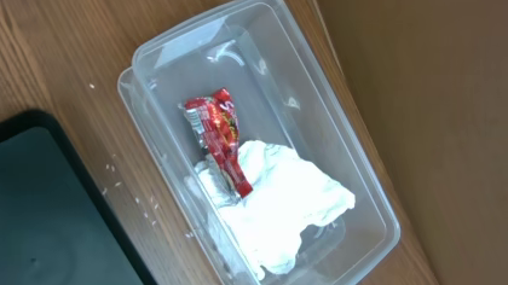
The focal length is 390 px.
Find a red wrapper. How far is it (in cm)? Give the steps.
Pixel: (209, 110)
Edge pixels: (205, 97), (237, 192)
Size in pixels = sqrt((237 - 205)^2 + (192 - 97)^2) = 100 px
True size: about 12.1 cm
Depth = focal length * true size / size in pixels = 390 * 12.1 / 100 = 47.2 cm
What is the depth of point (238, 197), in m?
0.455
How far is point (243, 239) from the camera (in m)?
0.463
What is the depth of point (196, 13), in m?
0.501
